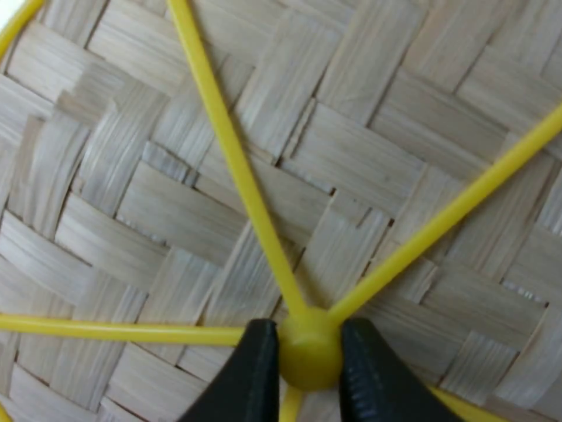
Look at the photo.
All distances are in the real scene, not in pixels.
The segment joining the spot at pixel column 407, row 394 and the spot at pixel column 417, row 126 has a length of 56 mm.
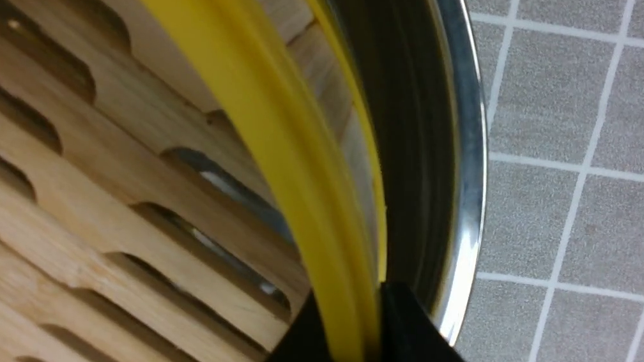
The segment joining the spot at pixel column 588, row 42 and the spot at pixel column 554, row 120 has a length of 28 mm.
